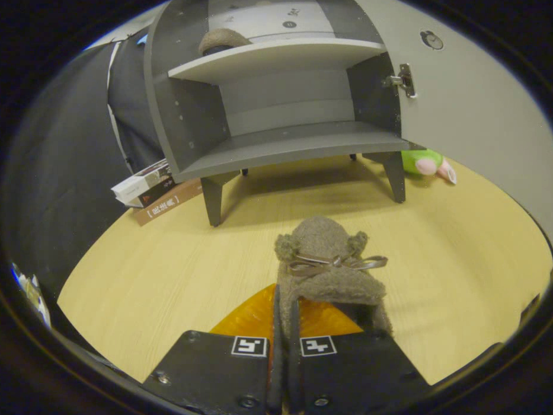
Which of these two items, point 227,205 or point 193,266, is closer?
point 193,266

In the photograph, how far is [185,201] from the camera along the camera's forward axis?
1.592 feet

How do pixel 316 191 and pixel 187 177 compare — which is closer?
pixel 187 177

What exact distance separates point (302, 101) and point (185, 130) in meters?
0.309

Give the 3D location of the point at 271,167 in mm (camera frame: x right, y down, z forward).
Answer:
(-15, -142, 582)

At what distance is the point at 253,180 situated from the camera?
20.21 inches

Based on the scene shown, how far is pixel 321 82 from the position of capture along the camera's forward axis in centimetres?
37.2

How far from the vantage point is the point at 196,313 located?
181 mm

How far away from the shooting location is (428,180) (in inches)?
13.81

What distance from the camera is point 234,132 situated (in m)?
0.479

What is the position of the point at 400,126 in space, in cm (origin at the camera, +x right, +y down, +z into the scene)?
(19.1, -14.5, 22.3)

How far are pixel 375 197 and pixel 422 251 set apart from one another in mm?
167

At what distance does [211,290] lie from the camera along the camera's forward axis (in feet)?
0.703

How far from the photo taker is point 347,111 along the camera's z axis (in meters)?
0.420

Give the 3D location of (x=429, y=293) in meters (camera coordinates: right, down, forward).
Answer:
(0.173, 0.112, 0.140)

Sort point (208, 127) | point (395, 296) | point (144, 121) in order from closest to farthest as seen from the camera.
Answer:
point (395, 296)
point (208, 127)
point (144, 121)

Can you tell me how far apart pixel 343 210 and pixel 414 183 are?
21.3cm

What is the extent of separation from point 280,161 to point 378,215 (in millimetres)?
189

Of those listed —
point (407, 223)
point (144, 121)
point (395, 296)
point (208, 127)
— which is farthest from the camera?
point (144, 121)

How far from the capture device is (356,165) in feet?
1.613

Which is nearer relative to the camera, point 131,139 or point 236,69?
point 236,69

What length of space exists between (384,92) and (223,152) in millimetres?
316

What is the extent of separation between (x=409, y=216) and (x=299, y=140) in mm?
234
